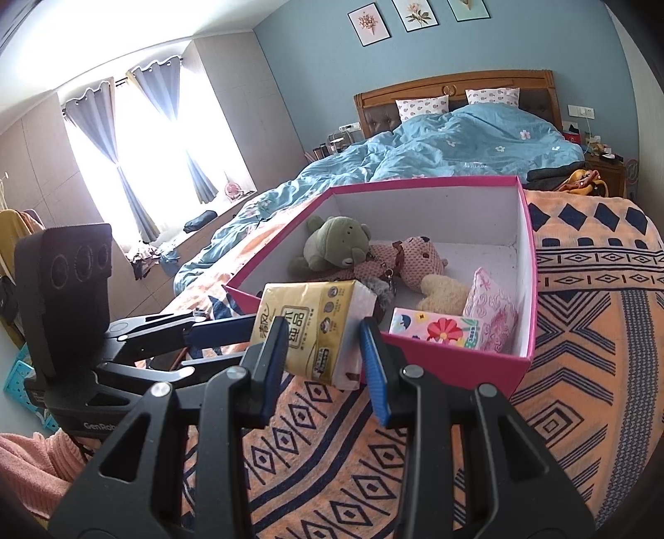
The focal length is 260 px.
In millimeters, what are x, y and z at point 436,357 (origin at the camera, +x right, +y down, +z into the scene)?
(68, 57, 132)

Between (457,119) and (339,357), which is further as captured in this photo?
(457,119)

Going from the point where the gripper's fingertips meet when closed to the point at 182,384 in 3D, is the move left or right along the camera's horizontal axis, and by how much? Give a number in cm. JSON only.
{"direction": "left", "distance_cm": 6.6}

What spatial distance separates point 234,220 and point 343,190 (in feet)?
3.00

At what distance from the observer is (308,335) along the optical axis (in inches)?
4.88

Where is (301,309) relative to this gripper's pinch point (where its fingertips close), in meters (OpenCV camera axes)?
(-0.012, -0.011, 0.004)

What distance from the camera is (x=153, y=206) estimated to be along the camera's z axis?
200.9cm

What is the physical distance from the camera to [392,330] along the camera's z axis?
0.19 m

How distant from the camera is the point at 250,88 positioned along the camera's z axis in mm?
2224

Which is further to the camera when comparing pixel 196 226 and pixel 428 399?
pixel 196 226

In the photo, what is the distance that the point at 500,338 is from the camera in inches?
6.85

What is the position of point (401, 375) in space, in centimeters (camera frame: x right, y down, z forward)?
(2.6, 3.8, 7.5)

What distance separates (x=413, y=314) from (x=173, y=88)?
2.94 metres

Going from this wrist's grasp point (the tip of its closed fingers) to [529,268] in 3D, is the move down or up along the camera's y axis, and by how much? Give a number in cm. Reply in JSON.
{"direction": "up", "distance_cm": 3.0}

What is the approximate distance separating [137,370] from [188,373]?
30 mm

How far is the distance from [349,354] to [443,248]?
0.28 meters

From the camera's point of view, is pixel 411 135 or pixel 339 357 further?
pixel 411 135

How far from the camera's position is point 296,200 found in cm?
123.0

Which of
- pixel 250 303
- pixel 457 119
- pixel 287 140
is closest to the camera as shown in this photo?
pixel 250 303

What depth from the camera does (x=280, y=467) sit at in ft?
0.59

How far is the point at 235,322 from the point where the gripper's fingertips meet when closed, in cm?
6.7

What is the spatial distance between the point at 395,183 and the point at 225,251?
32.20 inches

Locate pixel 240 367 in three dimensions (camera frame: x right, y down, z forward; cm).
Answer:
(-2.8, 3.7, 8.0)

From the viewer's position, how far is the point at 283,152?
8.745 ft

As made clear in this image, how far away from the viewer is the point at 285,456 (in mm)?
190

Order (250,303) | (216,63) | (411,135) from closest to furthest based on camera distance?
(250,303), (411,135), (216,63)

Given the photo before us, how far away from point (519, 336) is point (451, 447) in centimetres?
16.1
